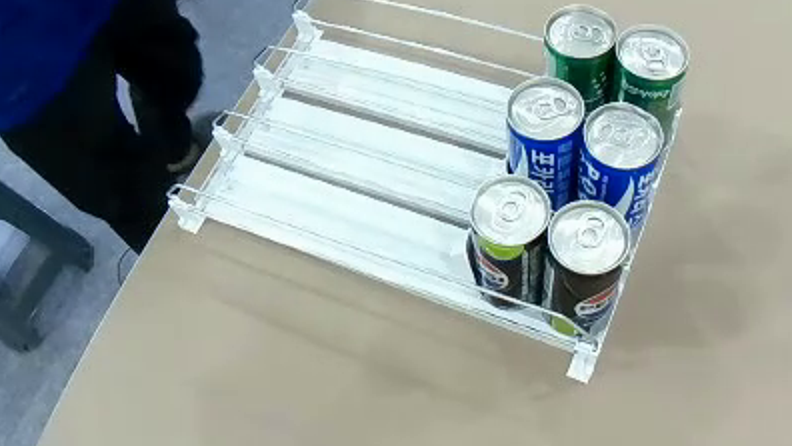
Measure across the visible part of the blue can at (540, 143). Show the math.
Real size ~ 4.6 cm
Edge pixels: (509, 143), (579, 143)
Size in the image = 579 - 509 = 70 px
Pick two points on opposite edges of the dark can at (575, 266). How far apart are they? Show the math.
Real size ~ 4.7 cm
Edge pixels: (547, 264), (623, 271)
Size in the image = sqrt((623 - 547)**2 + (271 - 264)**2) = 76 px
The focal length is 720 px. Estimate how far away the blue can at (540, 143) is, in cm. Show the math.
Distance = focal length * real size / size in the image = 720 * 4.6 / 70 = 47.3 cm
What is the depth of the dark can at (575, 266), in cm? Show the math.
Distance = focal length * real size / size in the image = 720 * 4.7 / 76 = 44.5 cm
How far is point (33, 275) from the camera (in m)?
1.63
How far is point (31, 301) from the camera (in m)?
1.59
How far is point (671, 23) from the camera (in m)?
0.65
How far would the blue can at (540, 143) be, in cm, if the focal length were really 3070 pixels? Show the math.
Distance = focal length * real size / size in the image = 3070 * 4.6 / 70 = 201.7 cm
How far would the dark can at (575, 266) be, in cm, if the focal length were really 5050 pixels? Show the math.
Distance = focal length * real size / size in the image = 5050 * 4.7 / 76 = 312.3 cm
